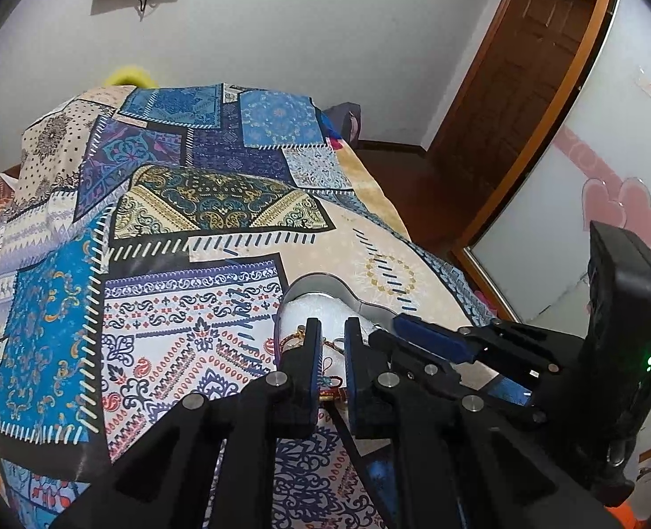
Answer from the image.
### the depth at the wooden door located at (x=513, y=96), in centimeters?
118.6 cm

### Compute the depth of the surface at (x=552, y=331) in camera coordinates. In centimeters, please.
12.7 cm

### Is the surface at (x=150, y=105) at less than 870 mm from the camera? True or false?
true

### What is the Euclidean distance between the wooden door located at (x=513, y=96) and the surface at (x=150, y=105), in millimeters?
1903 mm

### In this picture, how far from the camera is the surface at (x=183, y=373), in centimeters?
17.0 cm

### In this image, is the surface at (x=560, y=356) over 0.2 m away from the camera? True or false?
false

